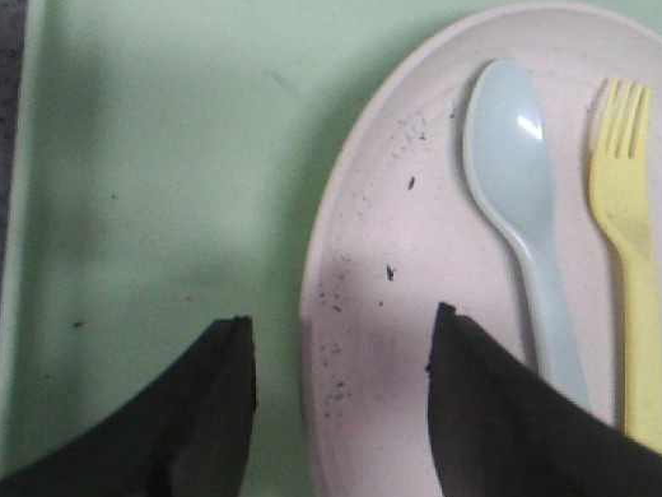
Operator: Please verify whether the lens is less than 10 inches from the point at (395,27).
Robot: yes
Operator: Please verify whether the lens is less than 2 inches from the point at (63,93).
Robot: no
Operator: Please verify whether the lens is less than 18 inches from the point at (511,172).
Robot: yes
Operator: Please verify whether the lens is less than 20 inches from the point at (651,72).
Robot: yes
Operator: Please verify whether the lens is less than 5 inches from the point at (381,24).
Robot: no
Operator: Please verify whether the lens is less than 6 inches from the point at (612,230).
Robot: no
